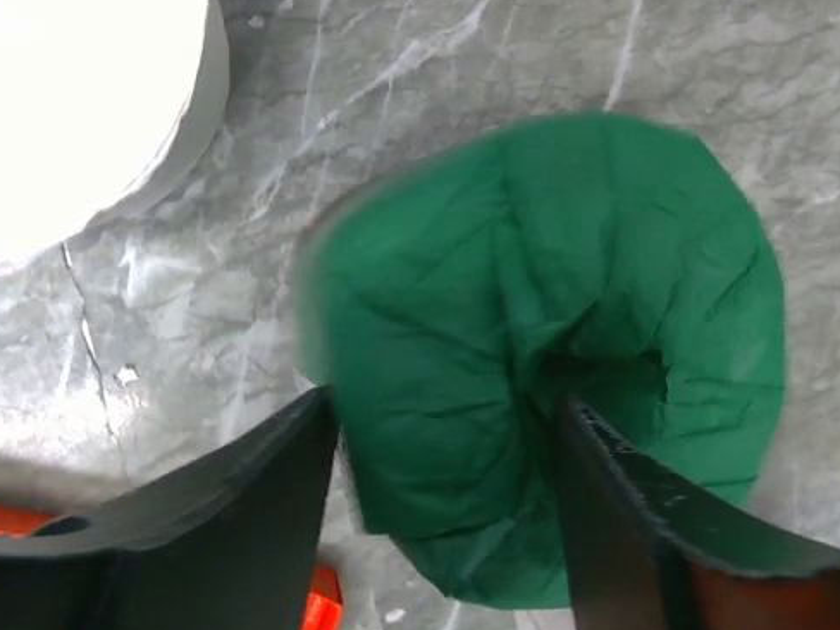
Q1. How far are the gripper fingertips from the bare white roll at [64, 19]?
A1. I estimate 100 millimeters.

